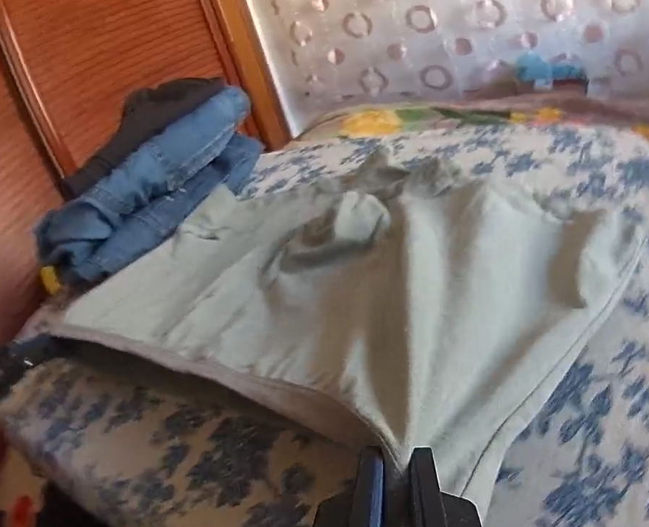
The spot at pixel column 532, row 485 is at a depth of 0.15m.
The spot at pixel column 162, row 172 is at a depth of 0.45m.
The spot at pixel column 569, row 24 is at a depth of 1.57m.
